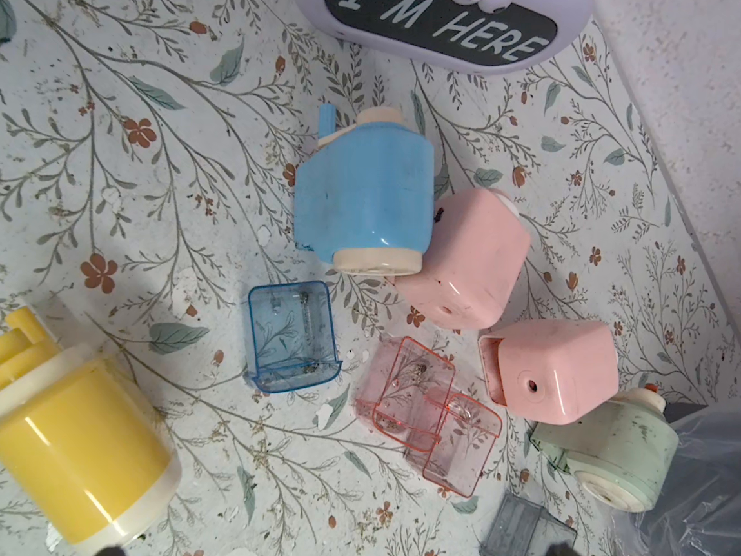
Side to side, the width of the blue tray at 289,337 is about 57 millimeters.
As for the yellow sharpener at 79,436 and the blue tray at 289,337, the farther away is the blue tray.
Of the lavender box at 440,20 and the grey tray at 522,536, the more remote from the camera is the grey tray.
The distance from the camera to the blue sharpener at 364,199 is 212 millimeters.
